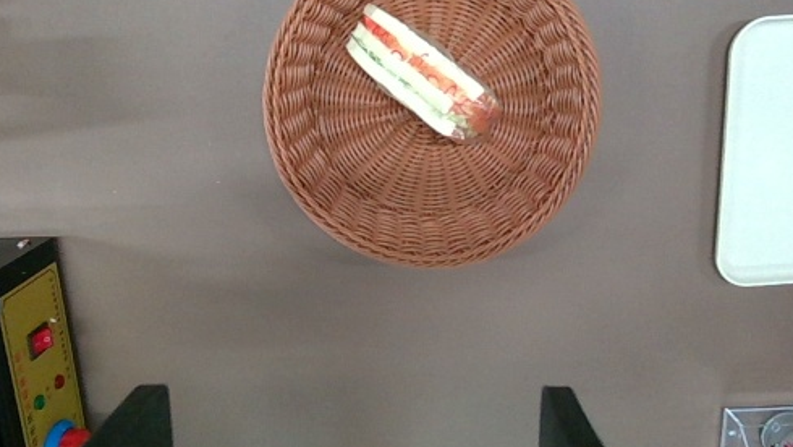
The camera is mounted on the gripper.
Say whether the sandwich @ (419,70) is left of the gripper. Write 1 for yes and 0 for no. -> 0
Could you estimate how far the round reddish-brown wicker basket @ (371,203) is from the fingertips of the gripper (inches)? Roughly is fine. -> About 18 in straight-line.
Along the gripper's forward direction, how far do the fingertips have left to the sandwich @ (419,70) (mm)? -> Roughly 350 mm.
